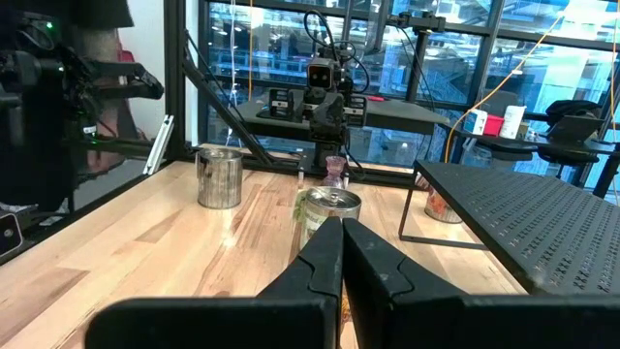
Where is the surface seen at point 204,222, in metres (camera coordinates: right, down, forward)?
(-0.173, 0.075, 0.488)

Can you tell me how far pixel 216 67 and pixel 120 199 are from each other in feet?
9.83

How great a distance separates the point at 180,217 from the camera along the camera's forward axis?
1.625 feet

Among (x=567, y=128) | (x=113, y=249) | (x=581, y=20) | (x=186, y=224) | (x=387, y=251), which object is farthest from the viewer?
(x=581, y=20)

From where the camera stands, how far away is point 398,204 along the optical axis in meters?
0.66

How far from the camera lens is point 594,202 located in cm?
37.4

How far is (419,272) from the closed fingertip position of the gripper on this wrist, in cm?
4.5

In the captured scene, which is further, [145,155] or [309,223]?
[145,155]

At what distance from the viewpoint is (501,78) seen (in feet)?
10.62

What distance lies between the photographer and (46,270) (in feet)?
1.14

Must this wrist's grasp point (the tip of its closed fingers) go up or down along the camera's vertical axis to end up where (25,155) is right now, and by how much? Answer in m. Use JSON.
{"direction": "up", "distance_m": 0.054}

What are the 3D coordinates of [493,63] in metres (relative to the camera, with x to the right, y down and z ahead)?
(1.839, -1.147, 3.225)

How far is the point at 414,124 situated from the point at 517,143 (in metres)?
1.78

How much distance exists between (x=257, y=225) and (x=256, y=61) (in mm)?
2923

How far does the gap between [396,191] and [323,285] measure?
691mm

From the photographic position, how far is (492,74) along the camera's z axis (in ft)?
10.66

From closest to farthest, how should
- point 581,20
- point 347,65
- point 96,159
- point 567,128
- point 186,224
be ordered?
point 186,224 < point 347,65 < point 96,159 < point 567,128 < point 581,20

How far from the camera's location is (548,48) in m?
3.07

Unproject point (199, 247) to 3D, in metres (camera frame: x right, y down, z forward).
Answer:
(-0.159, 0.099, 0.425)

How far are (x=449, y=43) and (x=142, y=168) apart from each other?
3.35 meters

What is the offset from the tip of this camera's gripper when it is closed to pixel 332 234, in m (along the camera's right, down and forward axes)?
(-0.006, -0.002, -0.020)

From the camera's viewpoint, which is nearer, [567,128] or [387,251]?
[387,251]

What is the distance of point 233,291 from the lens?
0.35m

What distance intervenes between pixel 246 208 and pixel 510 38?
141.40 inches

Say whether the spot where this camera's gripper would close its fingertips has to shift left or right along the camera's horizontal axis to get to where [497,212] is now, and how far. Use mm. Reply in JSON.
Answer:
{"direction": "right", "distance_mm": 168}

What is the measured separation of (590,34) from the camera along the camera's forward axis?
2.96m

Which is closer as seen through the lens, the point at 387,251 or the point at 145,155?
the point at 387,251
